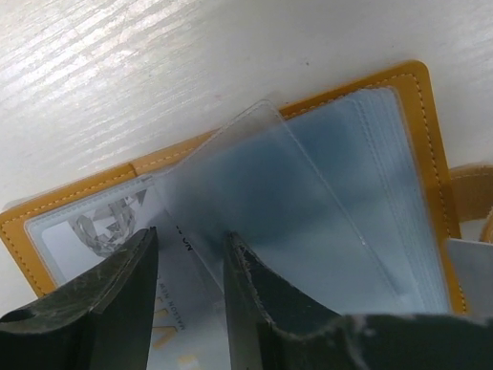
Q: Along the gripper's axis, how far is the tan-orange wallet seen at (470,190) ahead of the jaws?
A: In the gripper's forward direction, the gap from the tips to the tan-orange wallet seen at (470,190) measures 0.011 meters.
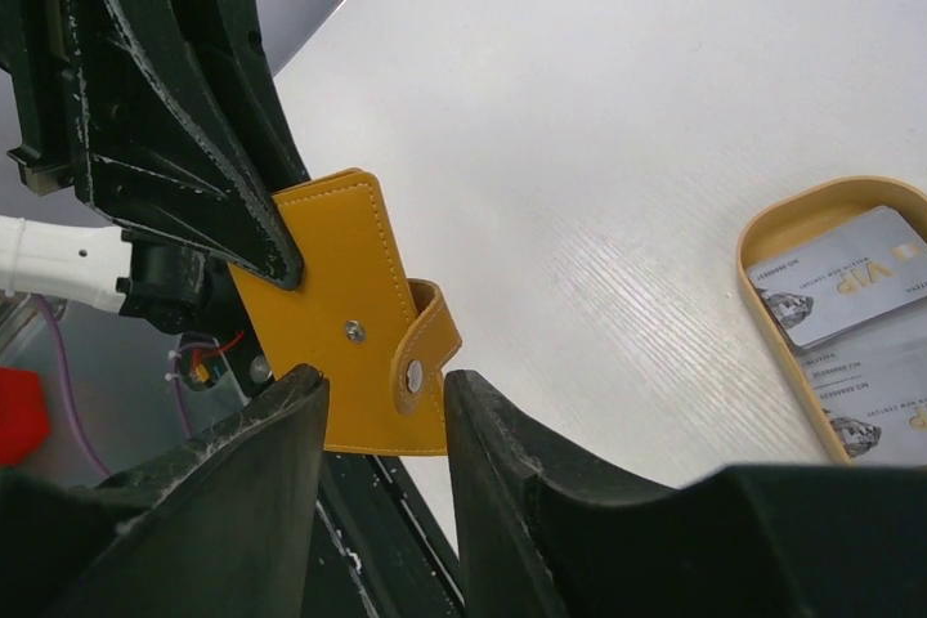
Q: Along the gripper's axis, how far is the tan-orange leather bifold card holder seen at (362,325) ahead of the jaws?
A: In the gripper's forward direction, the gap from the tips to the tan-orange leather bifold card holder seen at (362,325) measures 0.035 meters.
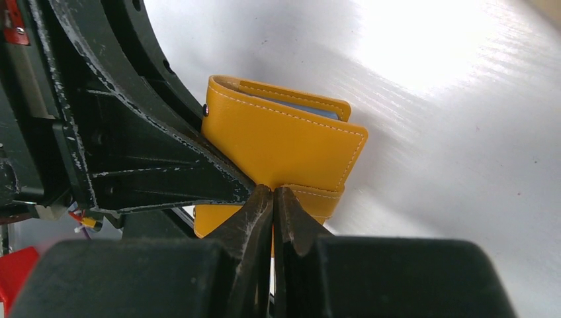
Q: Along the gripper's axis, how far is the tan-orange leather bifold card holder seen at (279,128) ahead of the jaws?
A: In the gripper's forward direction, the gap from the tips to the tan-orange leather bifold card holder seen at (279,128) measures 0.016 meters.
